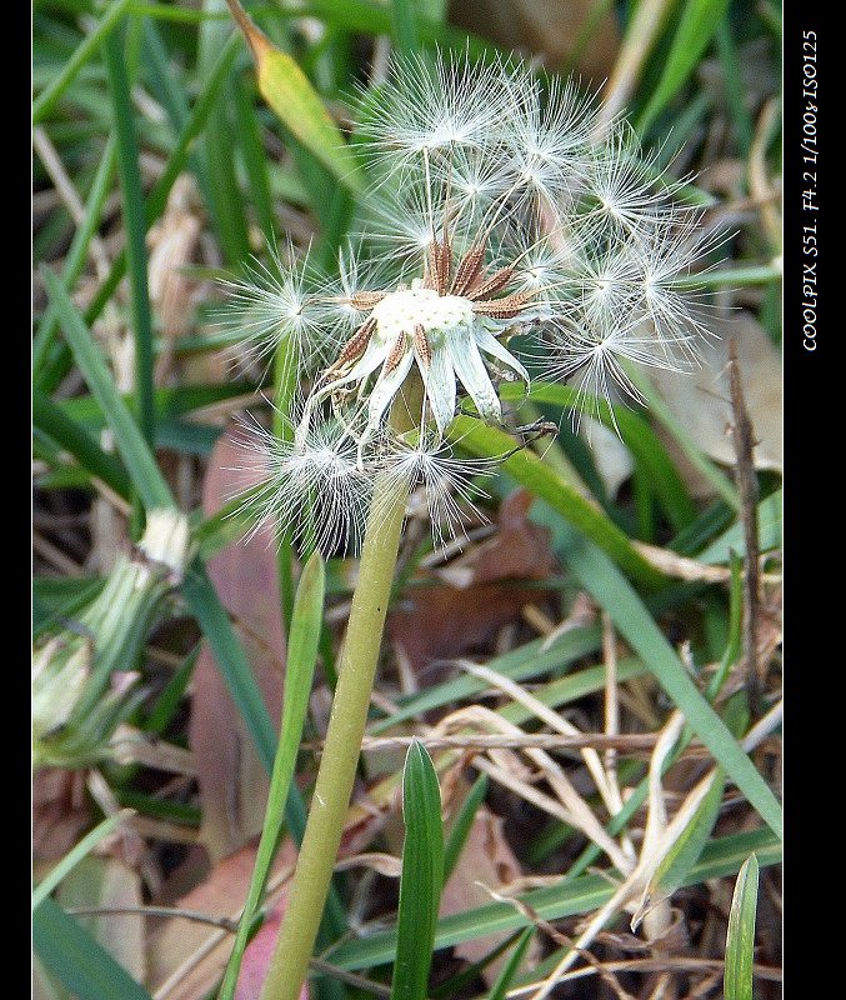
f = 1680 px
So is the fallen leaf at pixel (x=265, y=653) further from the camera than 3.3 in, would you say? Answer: Yep
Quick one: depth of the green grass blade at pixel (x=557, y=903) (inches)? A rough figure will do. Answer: 6 in
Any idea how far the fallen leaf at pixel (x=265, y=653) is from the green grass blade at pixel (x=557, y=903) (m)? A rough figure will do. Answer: 0.04 m
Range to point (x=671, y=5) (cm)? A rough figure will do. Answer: 22 cm
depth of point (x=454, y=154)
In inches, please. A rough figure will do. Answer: 6 in
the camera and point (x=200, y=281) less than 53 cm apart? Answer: Yep
